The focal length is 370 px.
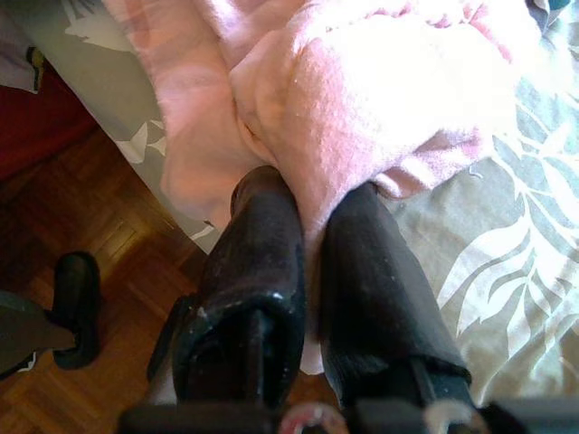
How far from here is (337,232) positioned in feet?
0.197

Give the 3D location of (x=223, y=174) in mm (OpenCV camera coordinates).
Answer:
(-18, -12, 105)

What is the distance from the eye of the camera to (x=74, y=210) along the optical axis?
2.204 ft

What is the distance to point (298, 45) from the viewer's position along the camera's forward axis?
6.8 centimetres

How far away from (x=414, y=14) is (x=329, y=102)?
0.038m

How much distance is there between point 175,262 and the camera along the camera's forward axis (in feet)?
2.234

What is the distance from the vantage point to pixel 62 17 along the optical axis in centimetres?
22.3

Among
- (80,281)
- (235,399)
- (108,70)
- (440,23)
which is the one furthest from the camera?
(80,281)

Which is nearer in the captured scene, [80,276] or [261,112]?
[261,112]

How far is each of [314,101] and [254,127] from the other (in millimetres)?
21

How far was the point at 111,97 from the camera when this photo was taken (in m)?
0.247

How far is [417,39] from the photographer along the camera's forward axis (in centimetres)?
7.9

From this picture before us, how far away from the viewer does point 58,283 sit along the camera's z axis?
0.650 metres

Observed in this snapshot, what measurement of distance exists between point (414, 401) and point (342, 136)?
0.048 meters

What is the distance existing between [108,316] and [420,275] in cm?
73.0

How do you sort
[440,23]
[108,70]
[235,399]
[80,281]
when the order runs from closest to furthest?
[235,399] → [440,23] → [108,70] → [80,281]

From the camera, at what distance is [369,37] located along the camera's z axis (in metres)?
0.070

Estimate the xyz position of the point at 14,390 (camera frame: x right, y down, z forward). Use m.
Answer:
(-0.497, 0.322, 0.659)

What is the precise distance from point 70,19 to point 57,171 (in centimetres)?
53.3

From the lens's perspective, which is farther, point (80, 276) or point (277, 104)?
point (80, 276)

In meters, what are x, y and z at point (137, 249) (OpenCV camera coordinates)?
(-0.281, 0.066, 0.678)

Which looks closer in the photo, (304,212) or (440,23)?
(304,212)
